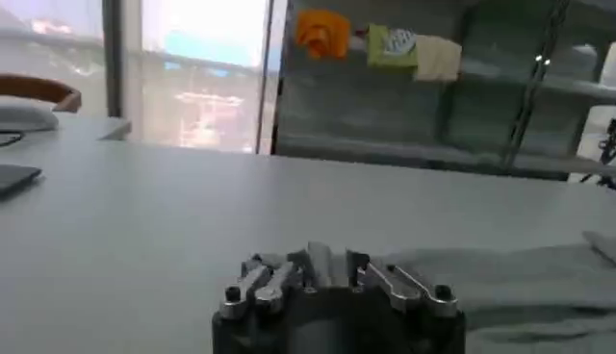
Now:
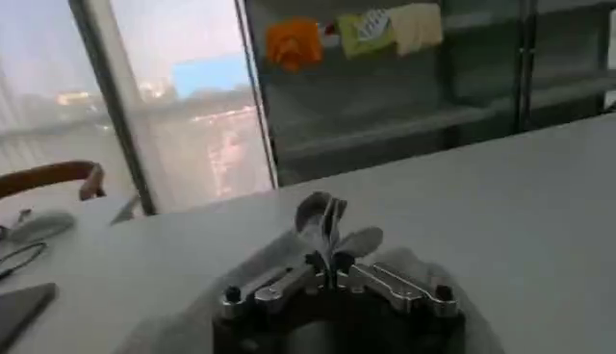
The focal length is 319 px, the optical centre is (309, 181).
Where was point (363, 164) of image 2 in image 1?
hidden
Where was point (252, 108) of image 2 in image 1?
[255, 87]
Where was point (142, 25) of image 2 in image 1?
out of view
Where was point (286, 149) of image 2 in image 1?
[286, 134]
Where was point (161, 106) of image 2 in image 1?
[162, 55]
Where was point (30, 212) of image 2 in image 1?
[1, 105]
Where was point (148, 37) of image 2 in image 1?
out of view
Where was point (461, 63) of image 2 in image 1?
[461, 109]
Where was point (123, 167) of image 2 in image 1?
[103, 105]
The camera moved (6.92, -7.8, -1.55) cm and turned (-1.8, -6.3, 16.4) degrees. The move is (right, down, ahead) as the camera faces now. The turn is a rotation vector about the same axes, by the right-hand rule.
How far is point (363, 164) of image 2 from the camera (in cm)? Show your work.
Match in image 1: hidden, so can't triangulate
Depth by eye ≈ 162.7 cm
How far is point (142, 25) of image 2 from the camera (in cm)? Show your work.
Match in image 1: out of view, so can't triangulate
Depth by eye ≈ 150.4 cm
